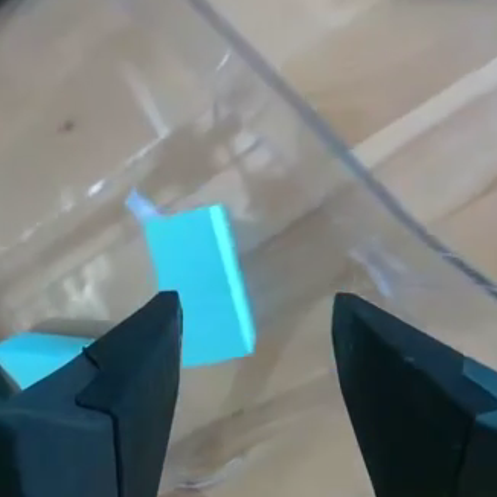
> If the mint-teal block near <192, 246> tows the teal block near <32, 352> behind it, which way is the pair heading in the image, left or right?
Right.
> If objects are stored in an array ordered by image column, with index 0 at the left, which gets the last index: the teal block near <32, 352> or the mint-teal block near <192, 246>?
The mint-teal block.
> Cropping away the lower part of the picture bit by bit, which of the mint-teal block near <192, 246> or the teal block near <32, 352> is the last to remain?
The mint-teal block.
